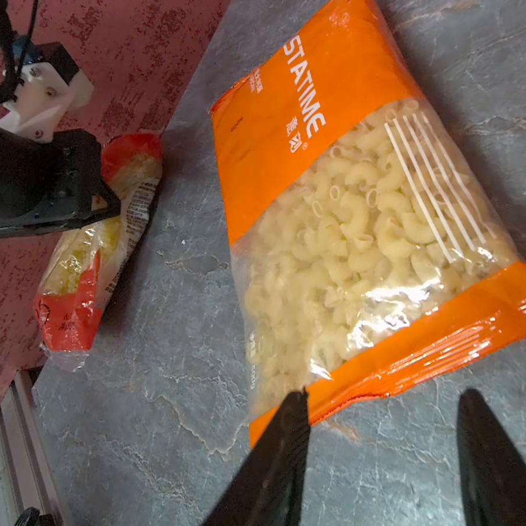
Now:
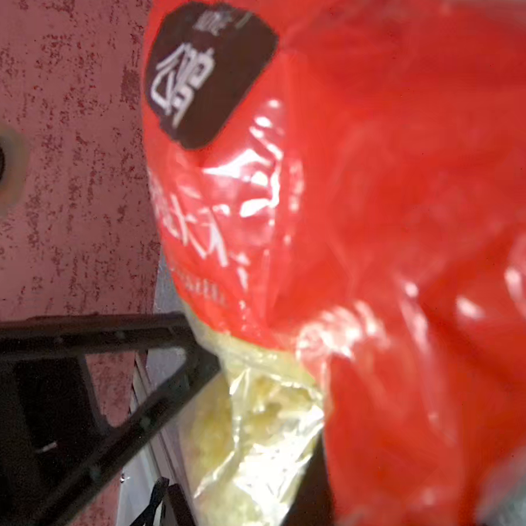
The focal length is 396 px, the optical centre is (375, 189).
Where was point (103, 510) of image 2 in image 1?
on the gripper
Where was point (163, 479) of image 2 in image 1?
on the gripper
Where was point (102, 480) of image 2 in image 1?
on the gripper
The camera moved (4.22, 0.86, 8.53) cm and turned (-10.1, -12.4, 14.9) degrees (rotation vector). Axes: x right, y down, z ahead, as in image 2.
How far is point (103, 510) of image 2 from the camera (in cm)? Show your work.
In image 1: it moves with the camera, so can't triangulate
Depth by eye ≈ 6.8 cm
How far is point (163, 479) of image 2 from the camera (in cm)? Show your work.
In image 1: it moves with the camera, so can't triangulate
Depth by eye ≈ 8.5 cm
